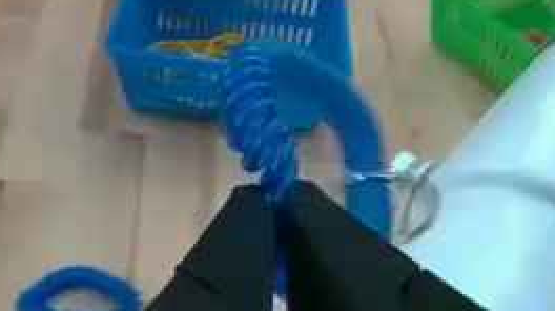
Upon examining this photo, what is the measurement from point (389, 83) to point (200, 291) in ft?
1.46

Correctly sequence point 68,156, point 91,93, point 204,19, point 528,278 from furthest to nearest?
1. point 204,19
2. point 91,93
3. point 68,156
4. point 528,278

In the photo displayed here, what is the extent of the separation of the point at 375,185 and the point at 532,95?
0.483ft

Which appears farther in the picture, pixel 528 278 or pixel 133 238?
pixel 133 238

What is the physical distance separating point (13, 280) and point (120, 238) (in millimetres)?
60

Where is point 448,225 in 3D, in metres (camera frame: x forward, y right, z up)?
(0.222, 0.053, -0.022)

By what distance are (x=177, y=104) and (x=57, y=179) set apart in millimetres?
90

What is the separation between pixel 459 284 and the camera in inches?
7.96

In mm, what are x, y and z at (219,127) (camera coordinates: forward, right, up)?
(445, -39, 19)

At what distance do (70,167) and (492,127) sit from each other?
0.25 m

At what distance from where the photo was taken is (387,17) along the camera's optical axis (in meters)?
0.57

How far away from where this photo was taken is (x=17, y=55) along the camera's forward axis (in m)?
0.47

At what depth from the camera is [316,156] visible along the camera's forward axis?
438mm

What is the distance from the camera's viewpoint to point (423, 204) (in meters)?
0.25

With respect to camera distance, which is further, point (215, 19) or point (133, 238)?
point (215, 19)

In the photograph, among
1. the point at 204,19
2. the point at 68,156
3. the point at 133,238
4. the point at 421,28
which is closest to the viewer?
the point at 133,238

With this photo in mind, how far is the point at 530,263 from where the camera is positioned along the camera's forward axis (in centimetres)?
20.5

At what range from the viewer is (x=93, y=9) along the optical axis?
20.64 inches

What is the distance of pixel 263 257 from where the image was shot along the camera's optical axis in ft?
0.26

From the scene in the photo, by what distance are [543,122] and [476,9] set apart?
275mm

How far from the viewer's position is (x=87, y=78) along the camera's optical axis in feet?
1.52

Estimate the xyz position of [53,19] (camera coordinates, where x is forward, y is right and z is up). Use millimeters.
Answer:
(506, -173, 105)

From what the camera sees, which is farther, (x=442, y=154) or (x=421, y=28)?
(x=421, y=28)
